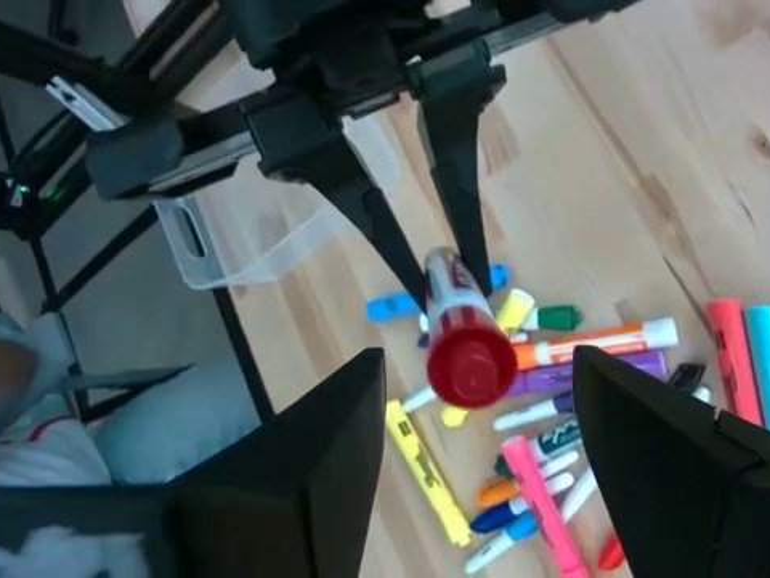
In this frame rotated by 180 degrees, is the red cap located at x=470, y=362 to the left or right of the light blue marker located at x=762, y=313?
Right.

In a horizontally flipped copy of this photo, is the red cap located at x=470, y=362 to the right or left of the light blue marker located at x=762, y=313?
Right.

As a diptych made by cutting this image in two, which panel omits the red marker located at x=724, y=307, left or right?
Left.

